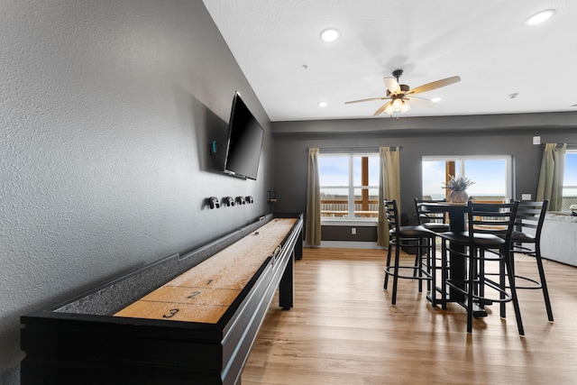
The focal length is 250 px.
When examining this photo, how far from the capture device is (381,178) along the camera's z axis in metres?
5.05

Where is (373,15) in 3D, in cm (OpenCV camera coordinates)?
(70, -146, 205)

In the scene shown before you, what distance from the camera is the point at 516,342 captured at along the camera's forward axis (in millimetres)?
1881

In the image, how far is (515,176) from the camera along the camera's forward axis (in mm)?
4844

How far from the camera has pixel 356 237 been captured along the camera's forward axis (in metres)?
5.18

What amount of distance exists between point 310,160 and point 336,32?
3.07 meters

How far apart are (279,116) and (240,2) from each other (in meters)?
2.90

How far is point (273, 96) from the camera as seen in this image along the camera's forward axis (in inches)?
149

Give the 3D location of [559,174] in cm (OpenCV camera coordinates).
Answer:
(507, -34, 464)

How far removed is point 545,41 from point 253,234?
3407mm

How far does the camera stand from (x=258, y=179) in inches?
154

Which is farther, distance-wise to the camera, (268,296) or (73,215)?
(268,296)

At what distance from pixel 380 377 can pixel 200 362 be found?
1413mm

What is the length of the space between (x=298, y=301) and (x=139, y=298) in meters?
1.88

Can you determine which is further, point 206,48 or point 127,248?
point 206,48

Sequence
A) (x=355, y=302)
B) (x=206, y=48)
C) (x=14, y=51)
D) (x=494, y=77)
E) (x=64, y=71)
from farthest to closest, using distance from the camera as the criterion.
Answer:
1. (x=494, y=77)
2. (x=355, y=302)
3. (x=206, y=48)
4. (x=64, y=71)
5. (x=14, y=51)

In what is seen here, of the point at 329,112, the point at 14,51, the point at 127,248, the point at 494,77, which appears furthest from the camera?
the point at 329,112

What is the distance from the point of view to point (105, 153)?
1.02 m

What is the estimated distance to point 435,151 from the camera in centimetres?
502

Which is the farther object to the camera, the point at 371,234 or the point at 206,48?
the point at 371,234

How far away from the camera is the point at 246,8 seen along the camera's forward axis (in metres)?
1.97

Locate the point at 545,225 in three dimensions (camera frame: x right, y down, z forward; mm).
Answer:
(4360, 565, 4207)

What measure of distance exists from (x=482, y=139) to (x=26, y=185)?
6334mm
